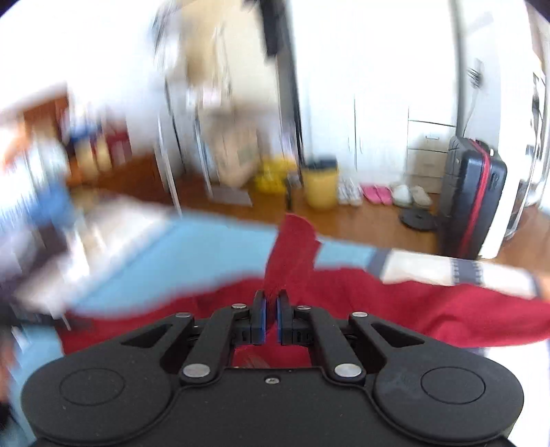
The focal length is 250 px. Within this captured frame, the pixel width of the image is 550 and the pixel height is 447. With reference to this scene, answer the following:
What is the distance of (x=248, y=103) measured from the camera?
1721mm

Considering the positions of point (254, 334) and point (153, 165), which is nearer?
point (254, 334)

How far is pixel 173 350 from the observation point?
0.221 ft

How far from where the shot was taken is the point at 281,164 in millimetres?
1685

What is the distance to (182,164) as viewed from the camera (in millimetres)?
1750

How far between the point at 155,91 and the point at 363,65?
150.9 centimetres

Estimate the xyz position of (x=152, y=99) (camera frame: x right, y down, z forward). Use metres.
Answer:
(-0.910, -1.067, 1.606)

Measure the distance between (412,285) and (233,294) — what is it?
0.231 meters

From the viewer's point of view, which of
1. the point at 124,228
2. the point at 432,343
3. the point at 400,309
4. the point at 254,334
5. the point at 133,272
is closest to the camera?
the point at 432,343

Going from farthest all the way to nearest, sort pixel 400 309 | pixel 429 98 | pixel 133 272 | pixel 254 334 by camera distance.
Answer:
pixel 429 98 > pixel 133 272 > pixel 400 309 > pixel 254 334

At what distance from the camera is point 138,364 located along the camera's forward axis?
0.177 ft

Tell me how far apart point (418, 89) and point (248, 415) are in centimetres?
184.0

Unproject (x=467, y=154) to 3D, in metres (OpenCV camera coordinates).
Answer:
(0.714, -0.314, 0.709)

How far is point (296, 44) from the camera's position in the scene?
1.283 m

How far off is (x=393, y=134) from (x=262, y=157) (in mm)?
934

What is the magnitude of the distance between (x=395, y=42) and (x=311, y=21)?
0.537 meters

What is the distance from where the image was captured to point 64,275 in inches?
17.08

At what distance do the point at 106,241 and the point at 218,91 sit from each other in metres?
1.607

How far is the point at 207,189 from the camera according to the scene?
163.8 centimetres

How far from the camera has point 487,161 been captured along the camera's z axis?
0.677 m

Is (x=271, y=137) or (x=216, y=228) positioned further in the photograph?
(x=271, y=137)

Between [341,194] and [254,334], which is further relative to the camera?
[341,194]

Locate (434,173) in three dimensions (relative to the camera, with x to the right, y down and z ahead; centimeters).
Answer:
(115.5, -47.5, 153.6)
